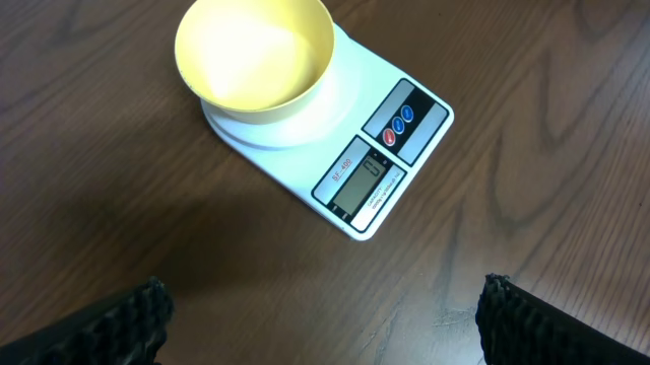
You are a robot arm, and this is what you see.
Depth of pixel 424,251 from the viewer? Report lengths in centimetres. 27.9 cm
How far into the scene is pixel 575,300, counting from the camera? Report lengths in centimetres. 26.8 cm
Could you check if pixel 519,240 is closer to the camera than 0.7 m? Yes
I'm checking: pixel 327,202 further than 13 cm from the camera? Yes
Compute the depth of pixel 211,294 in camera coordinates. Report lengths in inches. 10.5 in
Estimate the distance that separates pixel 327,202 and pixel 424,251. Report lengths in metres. 0.092 m
